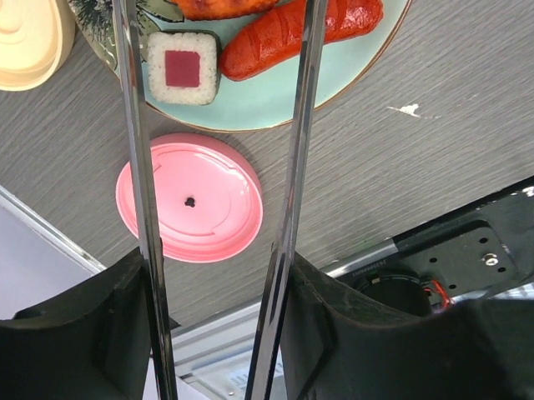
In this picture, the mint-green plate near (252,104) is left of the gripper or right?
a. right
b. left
a. right
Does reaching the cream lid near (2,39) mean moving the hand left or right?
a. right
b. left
b. left
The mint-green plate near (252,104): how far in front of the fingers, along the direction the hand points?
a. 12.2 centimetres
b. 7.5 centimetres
a. 12.2 centimetres
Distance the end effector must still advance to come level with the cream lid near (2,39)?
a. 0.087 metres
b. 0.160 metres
b. 0.160 metres
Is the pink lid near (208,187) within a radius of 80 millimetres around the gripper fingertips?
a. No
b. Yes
a. No
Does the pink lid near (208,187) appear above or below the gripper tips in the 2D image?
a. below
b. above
b. above
